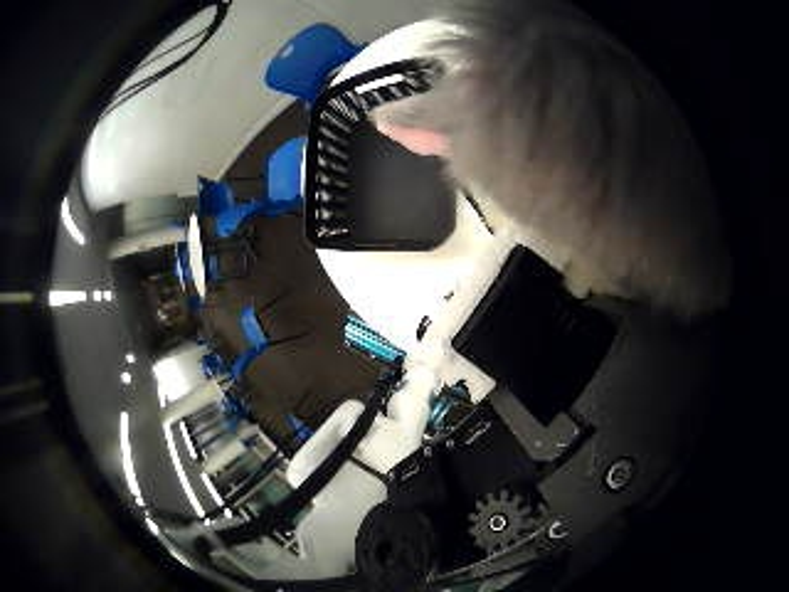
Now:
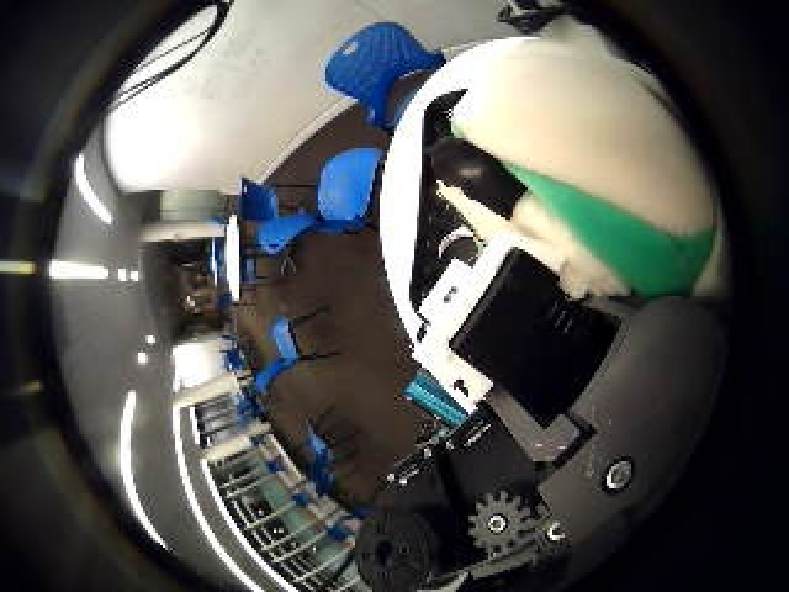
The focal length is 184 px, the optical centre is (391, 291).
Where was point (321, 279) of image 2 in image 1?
[280, 264]
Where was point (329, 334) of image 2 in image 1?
[293, 316]
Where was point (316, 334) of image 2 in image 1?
[281, 318]
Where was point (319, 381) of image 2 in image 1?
[292, 365]
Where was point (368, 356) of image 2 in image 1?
[332, 331]
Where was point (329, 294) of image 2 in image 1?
[288, 278]
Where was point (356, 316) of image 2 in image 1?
[315, 295]
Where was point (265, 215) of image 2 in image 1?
[220, 208]
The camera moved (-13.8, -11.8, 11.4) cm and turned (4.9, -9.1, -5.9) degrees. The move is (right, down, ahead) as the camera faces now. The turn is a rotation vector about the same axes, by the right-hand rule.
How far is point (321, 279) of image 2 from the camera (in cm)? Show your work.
In image 1: (280, 264)
Lens distortion: too large to triangulate
Depth ≈ 201.7 cm
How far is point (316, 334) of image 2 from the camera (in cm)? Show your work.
In image 1: (281, 318)
Lens distortion: too large to triangulate
Depth ≈ 218.4 cm
